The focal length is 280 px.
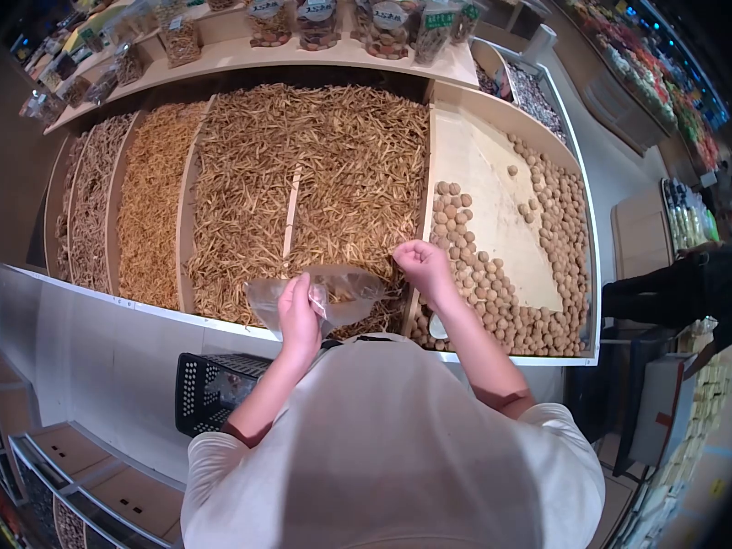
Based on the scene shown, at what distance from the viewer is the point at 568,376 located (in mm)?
1434

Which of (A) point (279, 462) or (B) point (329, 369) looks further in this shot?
(B) point (329, 369)

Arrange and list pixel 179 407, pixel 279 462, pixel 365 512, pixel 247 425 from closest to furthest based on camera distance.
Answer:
pixel 365 512 → pixel 279 462 → pixel 247 425 → pixel 179 407

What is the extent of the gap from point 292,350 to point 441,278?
26.6 cm

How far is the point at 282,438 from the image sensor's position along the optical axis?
255 mm

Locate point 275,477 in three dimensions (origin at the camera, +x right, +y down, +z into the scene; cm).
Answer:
(-8.3, 19.1, 20.4)

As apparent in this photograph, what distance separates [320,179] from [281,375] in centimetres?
40.8

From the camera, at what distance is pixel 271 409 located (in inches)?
14.94

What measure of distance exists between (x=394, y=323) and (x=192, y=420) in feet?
3.38

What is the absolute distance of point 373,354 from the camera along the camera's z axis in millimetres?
432

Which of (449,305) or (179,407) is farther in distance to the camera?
(179,407)

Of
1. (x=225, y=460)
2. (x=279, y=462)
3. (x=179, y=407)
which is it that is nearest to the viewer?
(x=279, y=462)

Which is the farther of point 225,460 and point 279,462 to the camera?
point 225,460

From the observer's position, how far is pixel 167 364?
1.44 m

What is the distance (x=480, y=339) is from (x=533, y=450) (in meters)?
0.25

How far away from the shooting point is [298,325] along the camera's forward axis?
1.289ft

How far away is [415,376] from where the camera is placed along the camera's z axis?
36.2 centimetres

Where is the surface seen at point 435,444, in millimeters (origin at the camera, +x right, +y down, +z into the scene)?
(72, 167, 234)

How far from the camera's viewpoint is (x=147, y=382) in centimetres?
135.1

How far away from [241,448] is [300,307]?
0.23 meters

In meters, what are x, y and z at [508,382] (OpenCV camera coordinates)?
(0.241, 0.177, 0.401)

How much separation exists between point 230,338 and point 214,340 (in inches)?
5.75

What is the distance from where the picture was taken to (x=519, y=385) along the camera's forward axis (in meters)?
0.40
